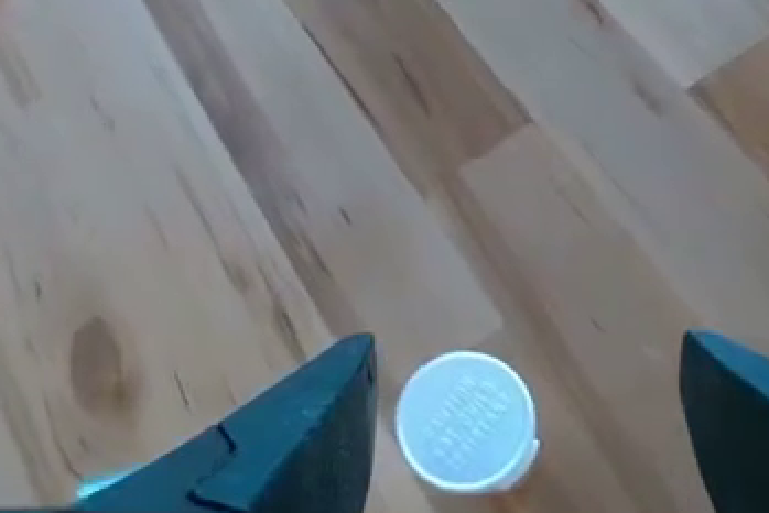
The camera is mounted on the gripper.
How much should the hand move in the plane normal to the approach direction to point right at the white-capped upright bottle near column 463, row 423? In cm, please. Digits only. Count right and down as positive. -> -1.2, 2.4
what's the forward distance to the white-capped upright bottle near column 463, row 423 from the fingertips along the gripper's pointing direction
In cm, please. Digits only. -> 1.8
